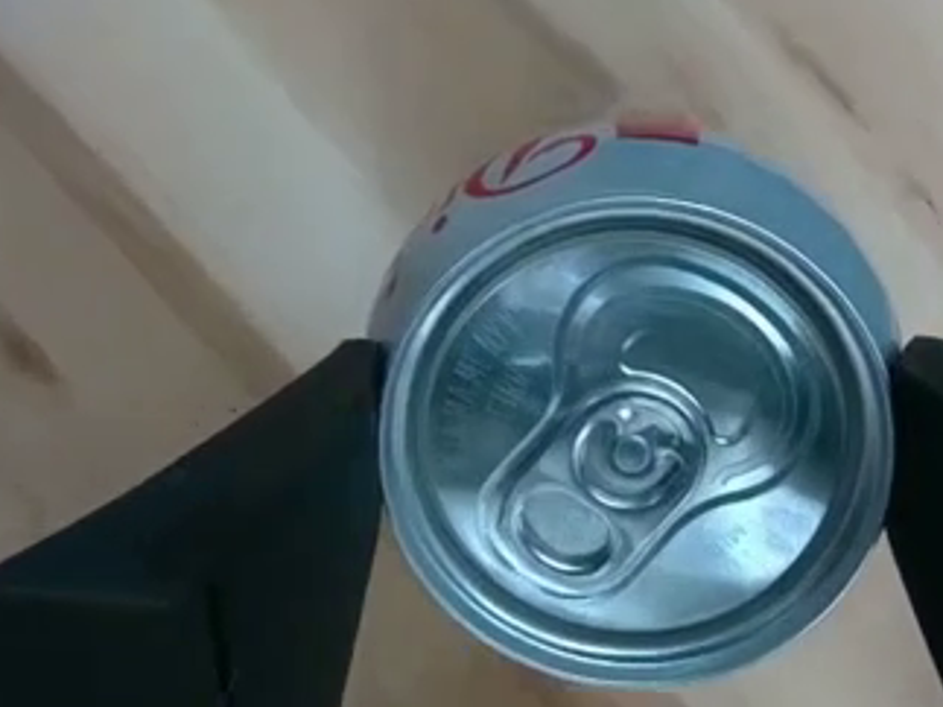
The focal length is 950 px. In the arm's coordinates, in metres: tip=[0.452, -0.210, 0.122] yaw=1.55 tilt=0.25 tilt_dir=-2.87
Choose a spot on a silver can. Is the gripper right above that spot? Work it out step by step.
Silver can: pixel (634, 436)
Spot straight below the gripper: (650, 395)
Offset right in the picture: about -0.001 m
Offset up in the picture: about -0.003 m
Picture right, in the arm's axes = (cos(yaw), sin(yaw)) = (cos(1.55), sin(1.55)) = (0.021, 1.000)
Picture up, in the arm's axes = (-sin(yaw), cos(yaw)) = (-1.000, 0.021)
Move = offset right * picture right + offset up * picture up = -0.001 * (0.021, 1.000) + (-0.003) * (-1.000, 0.021) = (0.003, -0.001) m
New position = tip + move = (0.452, -0.210) + (0.003, -0.001) = (0.455, -0.211) m
Distance to move = sqrt(0.003^2 + (-0.001)^2) = 0.003 m
Lined up (within 0.02 m)? 0.003 < 0.02, so yes
